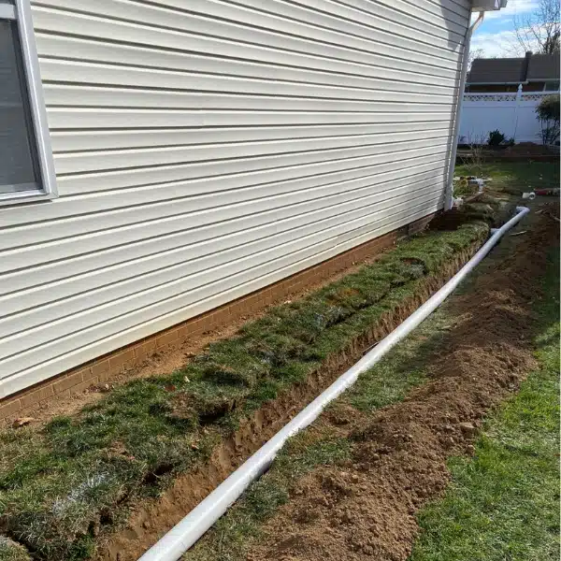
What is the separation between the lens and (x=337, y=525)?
2615 millimetres

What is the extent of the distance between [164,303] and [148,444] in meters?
1.62

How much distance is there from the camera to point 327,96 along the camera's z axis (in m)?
6.11

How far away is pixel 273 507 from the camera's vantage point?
2.93 m

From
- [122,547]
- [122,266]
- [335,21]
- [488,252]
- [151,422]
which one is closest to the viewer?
[122,547]

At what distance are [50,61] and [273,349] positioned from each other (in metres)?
2.79

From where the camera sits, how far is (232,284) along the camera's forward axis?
16.9 ft

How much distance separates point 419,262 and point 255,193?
3056mm

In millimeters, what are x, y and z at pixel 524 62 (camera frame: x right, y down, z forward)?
(17264, -15474, 34938)

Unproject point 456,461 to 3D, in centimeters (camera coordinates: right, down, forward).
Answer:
(116, 120, 326)

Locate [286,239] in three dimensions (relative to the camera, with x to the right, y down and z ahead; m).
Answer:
(0.07, -0.48, 5.87)

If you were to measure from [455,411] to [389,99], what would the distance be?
218 inches

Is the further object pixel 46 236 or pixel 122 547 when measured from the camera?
pixel 46 236

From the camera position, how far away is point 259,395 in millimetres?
3842

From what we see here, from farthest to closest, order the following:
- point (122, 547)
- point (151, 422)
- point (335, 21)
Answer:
point (335, 21) → point (151, 422) → point (122, 547)

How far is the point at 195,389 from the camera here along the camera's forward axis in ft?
12.3

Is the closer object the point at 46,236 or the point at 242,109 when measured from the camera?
the point at 46,236

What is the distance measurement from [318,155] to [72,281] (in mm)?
3575

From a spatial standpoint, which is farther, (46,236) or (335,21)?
(335,21)

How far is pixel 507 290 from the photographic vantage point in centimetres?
611

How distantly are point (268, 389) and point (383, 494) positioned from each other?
1.36 m

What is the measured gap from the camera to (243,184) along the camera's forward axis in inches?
199

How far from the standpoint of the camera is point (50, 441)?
3.12m
